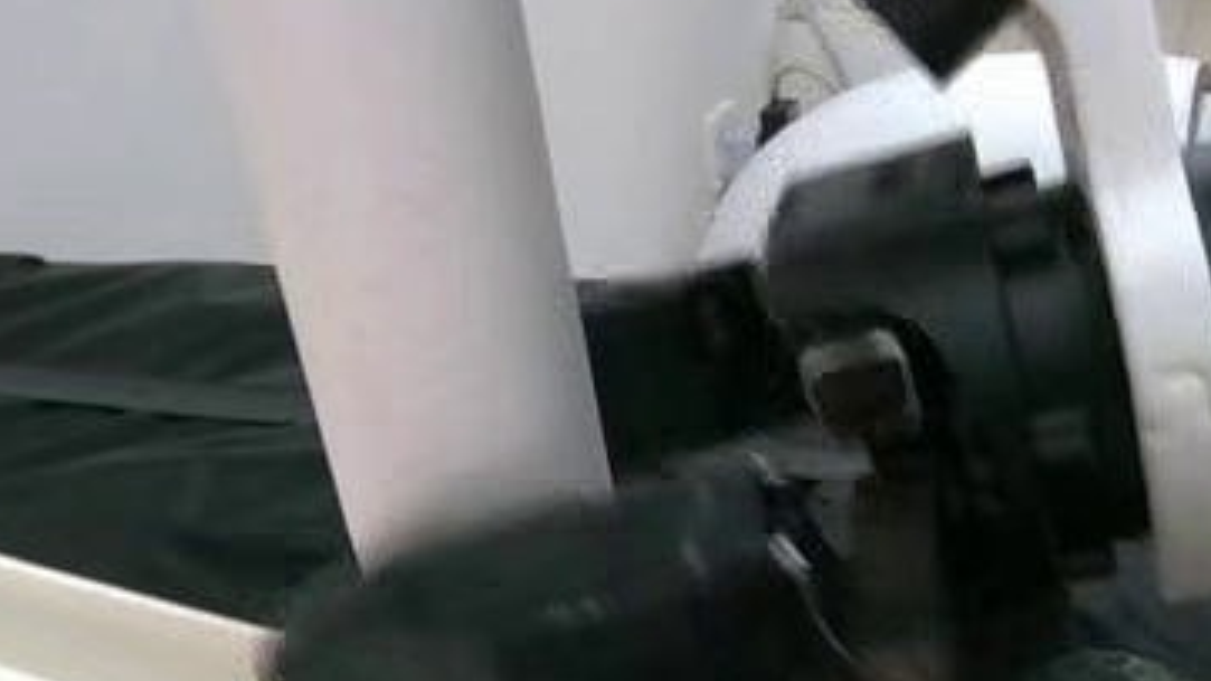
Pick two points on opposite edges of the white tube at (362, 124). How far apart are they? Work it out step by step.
Actual size ≈ 3.2 cm
Edges: (245, 148), (534, 89)
Apparent size = √((534 - 245)² + (148 - 89)²) = 295 px
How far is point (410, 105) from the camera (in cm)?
14.4
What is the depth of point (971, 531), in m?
0.148
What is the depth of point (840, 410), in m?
0.143
